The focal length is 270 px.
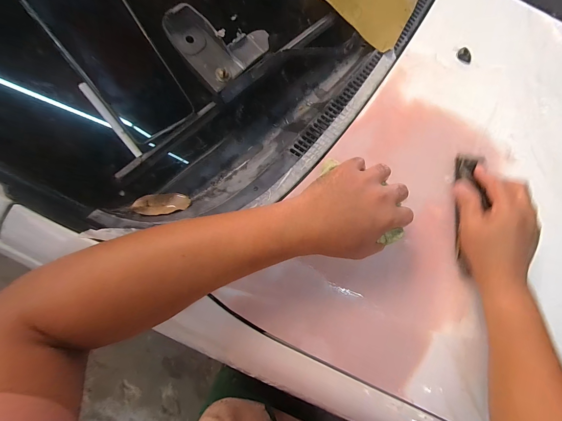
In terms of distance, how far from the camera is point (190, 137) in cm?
32.2

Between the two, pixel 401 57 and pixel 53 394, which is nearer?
pixel 53 394

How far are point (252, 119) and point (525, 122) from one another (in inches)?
17.04

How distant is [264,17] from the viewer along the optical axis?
36.1cm

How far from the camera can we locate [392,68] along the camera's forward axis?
1.299 feet

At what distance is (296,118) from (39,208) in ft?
1.02

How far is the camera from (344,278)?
13.44 inches

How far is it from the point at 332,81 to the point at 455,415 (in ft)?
1.67

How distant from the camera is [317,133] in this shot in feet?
1.18

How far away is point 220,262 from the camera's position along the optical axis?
0.794ft

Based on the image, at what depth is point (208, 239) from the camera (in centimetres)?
23.7

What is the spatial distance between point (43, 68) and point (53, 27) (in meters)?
0.06

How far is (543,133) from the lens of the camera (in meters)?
0.44

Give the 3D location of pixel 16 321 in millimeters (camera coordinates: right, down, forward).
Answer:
(-191, 80, 197)

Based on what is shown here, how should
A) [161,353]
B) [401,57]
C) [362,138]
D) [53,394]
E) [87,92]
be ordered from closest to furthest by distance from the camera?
[53,394] → [87,92] → [362,138] → [401,57] → [161,353]

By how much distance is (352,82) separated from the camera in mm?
382

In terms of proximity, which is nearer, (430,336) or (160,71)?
(160,71)

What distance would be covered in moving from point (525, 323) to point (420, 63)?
0.36 meters

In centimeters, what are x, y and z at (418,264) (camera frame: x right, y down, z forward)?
(18.4, 7.2, 36.5)

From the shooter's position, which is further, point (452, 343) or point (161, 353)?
point (161, 353)

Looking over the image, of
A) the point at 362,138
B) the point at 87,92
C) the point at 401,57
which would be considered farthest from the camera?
the point at 401,57

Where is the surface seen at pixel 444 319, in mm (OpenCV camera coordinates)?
(222, 147, 371)

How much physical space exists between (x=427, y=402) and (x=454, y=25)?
55.8 centimetres
